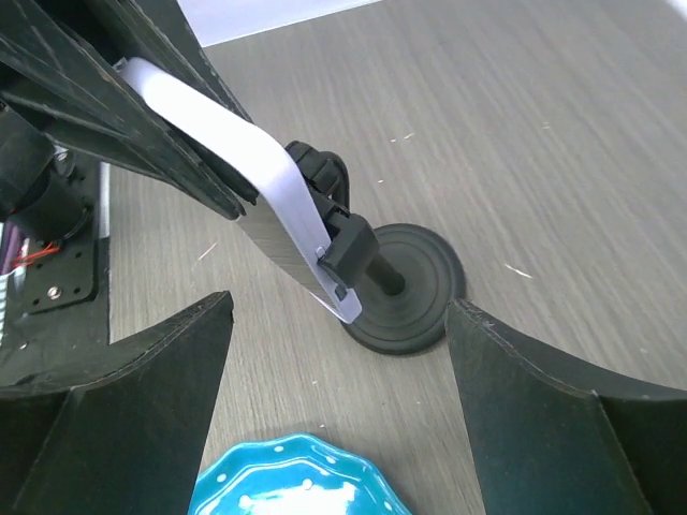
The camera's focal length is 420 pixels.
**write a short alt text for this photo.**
a gripper's view of a table with a black round-based stand and part of a shiny blue dish.

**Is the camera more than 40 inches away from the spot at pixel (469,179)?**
Nope

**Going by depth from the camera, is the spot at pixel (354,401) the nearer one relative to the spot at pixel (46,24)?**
Nope

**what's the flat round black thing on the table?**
a round base of a stand

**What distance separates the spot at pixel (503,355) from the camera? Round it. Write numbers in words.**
Four inches

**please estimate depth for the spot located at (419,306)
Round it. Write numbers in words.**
Fourteen inches

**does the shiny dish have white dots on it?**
yes, it does

